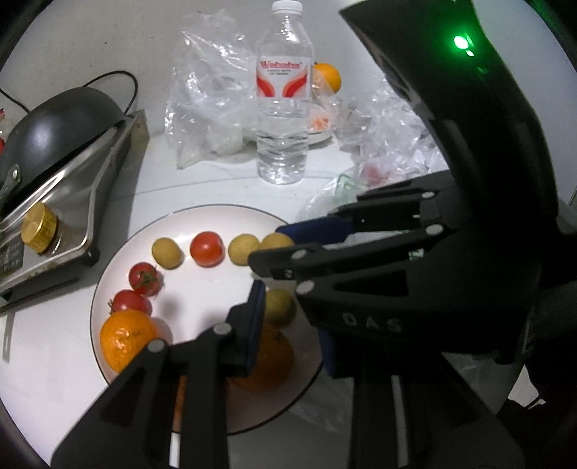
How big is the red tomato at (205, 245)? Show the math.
Physical size ≈ 2.8 cm
Edge pixels: (199, 233), (215, 265)
Size in the image = √((215 − 199)² + (265 − 233)²) = 36 px
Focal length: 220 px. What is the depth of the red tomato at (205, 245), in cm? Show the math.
Distance = focal length × physical size ÷ size in the image = 220 × 2.8 ÷ 36 = 17.1 cm
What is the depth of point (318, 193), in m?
0.238
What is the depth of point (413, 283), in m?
0.053
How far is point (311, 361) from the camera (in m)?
0.106
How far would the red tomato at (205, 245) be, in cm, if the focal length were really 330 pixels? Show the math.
Distance = focal length × physical size ÷ size in the image = 330 × 2.8 ÷ 36 = 25.7 cm
